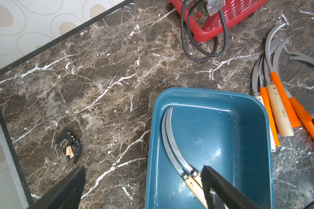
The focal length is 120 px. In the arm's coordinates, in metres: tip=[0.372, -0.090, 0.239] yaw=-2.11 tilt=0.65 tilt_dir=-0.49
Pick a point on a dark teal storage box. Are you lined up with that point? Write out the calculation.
Dark teal storage box: at (222, 136)
Going straight down, the gripper lands at: (147, 140)
Offset right in the image ~ 0.200 m
Offset up in the image ~ 0.010 m
Image right, in the arm's axes = (cos(yaw), sin(yaw)) = (cos(-2.11), sin(-2.11)) = (-0.513, -0.858)
Image up, in the arm's axes = (-sin(yaw), cos(yaw)) = (0.858, -0.513)
Move = offset right * image right + offset up * image up = 0.200 * (-0.513, -0.858) + 0.010 * (0.858, -0.513) = (-0.094, -0.177) m
New position = tip + move = (0.372, -0.090) + (-0.094, -0.177) = (0.278, -0.267) m
Distance to move = sqrt((-0.094)**2 + (-0.177)**2) = 0.200 m
Lined up (within 0.02 m)? 0.200 >= 0.02, so no
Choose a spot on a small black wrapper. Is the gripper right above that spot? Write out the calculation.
Small black wrapper: at (68, 145)
Going straight down, the gripper lands at: (147, 140)
Offset right in the image ~ -0.202 m
Offset up in the image ~ -0.009 m
Image right, in the arm's axes = (cos(yaw), sin(yaw)) = (cos(-2.11), sin(-2.11)) = (-0.513, -0.858)
Image up, in the arm's axes = (-sin(yaw), cos(yaw)) = (0.858, -0.513)
Move = offset right * image right + offset up * image up = -0.202 * (-0.513, -0.858) + (-0.009) * (0.858, -0.513) = (0.096, 0.178) m
New position = tip + move = (0.372, -0.090) + (0.096, 0.178) = (0.468, 0.088) m
Distance to move = sqrt(0.096**2 + 0.178**2) = 0.202 m
Lined up (within 0.02 m)? 0.202 >= 0.02, so no
